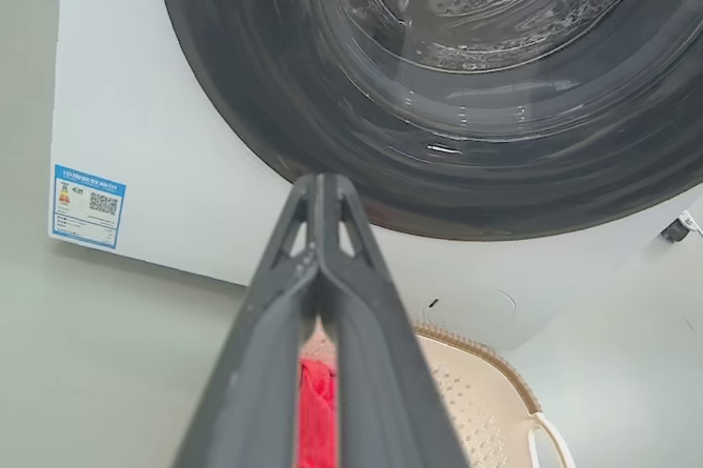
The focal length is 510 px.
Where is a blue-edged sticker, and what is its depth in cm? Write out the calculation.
Position in the image: (86, 195)
Edges: (52, 200), (120, 213)
Span in pixels = sqrt((120 - 52)^2 + (213 - 200)^2) = 69 px
Actual span: about 6.9 cm
Depth = focal length * actual span / span in pixels = 510 * 6.9 / 69 = 51.0 cm
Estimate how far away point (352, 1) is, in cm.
39.1
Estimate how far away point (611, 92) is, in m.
0.414
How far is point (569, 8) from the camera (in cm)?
41.0
